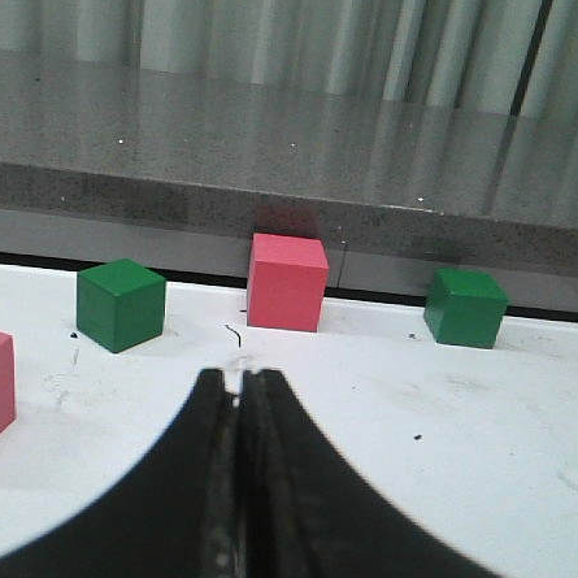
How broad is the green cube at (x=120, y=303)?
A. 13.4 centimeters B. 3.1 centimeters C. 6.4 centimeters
C. 6.4 centimeters
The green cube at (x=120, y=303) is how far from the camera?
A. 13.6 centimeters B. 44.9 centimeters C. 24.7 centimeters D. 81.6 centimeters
B. 44.9 centimeters
